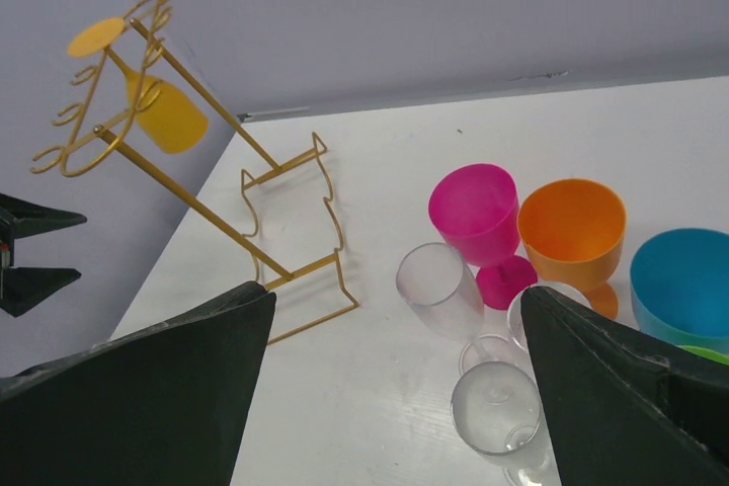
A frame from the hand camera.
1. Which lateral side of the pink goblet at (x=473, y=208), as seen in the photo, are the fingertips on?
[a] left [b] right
[a]
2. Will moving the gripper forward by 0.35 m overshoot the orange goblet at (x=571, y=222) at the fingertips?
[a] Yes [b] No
[a]
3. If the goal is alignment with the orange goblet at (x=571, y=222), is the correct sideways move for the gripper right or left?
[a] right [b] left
[a]
